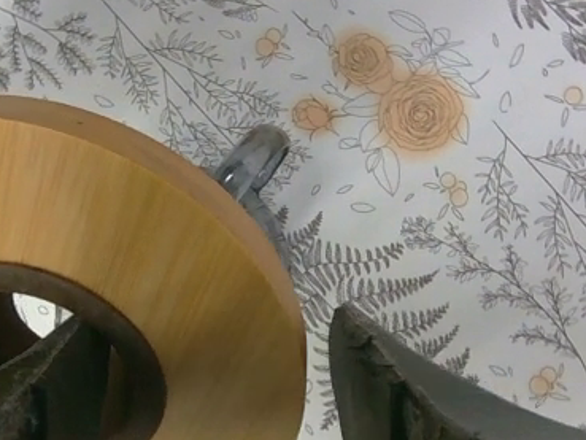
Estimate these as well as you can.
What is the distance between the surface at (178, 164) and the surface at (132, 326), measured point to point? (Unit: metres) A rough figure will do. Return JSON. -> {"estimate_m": 0.03}
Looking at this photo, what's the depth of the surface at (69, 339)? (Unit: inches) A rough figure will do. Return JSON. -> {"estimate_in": 4}
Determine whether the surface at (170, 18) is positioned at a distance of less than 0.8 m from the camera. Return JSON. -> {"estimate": true}
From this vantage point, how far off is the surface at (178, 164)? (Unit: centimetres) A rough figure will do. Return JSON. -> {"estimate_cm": 11}
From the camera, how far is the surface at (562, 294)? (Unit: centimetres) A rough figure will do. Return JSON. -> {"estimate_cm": 33}
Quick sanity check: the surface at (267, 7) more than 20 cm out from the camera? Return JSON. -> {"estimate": true}
